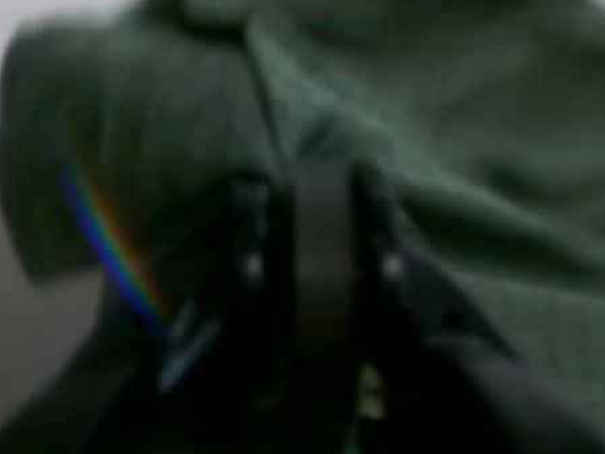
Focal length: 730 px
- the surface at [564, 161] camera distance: 26 cm
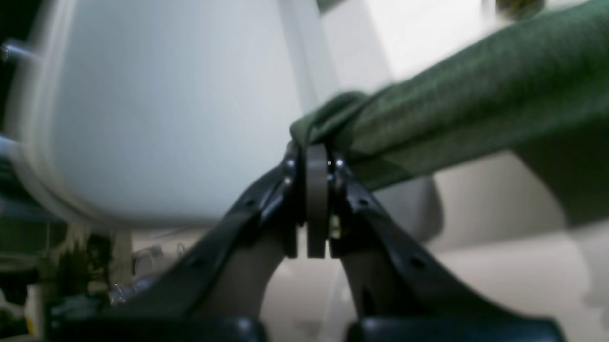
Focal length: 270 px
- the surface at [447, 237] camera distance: 42 cm
